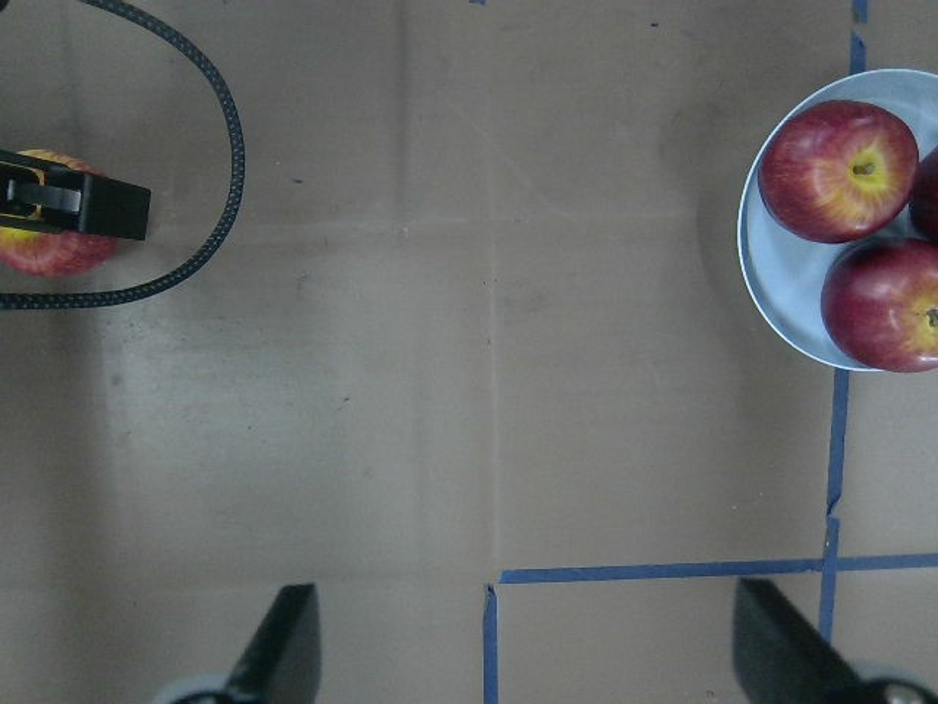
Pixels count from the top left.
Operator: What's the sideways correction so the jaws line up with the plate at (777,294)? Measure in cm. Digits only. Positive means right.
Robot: 18.4
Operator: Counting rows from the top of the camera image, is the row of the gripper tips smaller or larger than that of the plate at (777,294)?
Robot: larger
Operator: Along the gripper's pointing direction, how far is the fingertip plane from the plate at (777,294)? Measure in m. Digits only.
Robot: 0.292
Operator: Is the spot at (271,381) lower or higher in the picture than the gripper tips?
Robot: higher
